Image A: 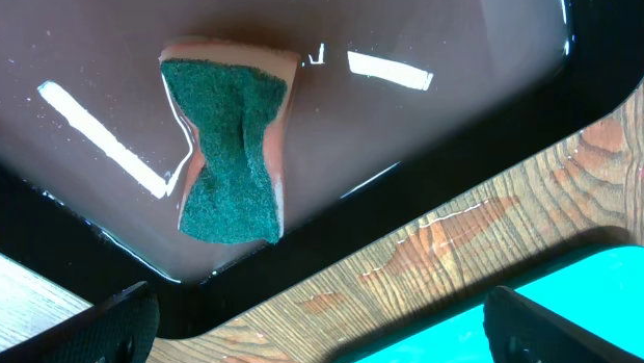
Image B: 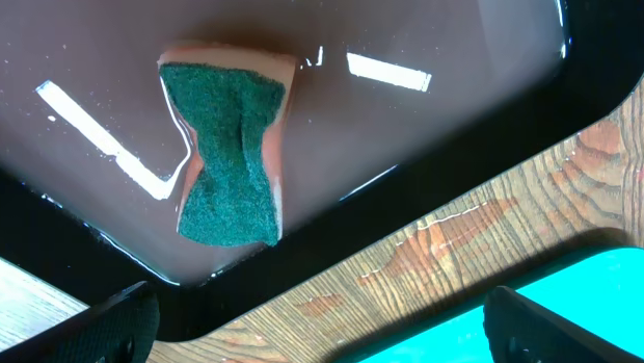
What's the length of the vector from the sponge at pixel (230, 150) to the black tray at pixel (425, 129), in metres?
0.101 metres.
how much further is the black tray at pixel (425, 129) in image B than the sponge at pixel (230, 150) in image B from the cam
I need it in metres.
0.041 metres.
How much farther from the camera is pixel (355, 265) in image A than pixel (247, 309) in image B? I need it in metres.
0.052 metres.
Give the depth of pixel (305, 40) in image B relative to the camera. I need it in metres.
0.146 metres.
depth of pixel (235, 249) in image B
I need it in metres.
0.206 metres.
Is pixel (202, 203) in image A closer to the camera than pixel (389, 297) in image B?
Yes.
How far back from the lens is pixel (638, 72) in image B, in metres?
0.132 metres.
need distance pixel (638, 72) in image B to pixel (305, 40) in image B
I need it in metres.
0.134 metres.
